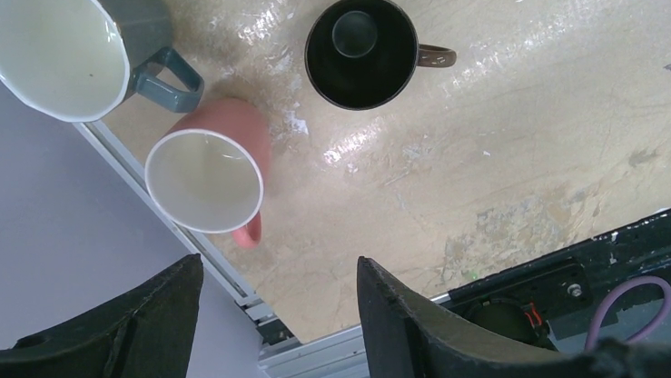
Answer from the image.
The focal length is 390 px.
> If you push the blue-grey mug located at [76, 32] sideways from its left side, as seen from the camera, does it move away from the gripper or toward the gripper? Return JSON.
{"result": "toward the gripper"}
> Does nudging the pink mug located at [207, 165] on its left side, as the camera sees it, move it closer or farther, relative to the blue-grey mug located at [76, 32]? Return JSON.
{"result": "farther"}
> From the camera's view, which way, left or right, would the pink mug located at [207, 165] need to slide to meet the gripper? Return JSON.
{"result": "right"}
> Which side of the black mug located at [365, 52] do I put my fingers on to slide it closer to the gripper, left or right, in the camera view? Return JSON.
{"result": "right"}
